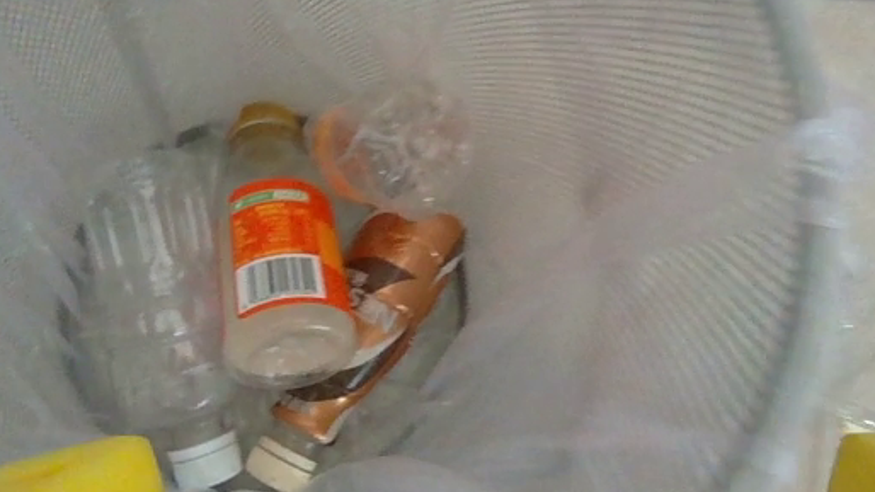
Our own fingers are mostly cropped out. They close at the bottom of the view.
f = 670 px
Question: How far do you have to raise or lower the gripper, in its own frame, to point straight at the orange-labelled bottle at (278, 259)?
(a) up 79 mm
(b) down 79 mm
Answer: (b) down 79 mm

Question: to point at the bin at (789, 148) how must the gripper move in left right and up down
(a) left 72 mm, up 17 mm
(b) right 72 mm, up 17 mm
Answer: (b) right 72 mm, up 17 mm

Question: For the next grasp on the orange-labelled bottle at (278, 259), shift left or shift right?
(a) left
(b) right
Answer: (a) left

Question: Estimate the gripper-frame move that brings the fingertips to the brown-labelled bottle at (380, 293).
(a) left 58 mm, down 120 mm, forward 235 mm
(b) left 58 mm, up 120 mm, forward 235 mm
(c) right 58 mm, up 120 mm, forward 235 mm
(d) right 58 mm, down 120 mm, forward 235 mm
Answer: (a) left 58 mm, down 120 mm, forward 235 mm

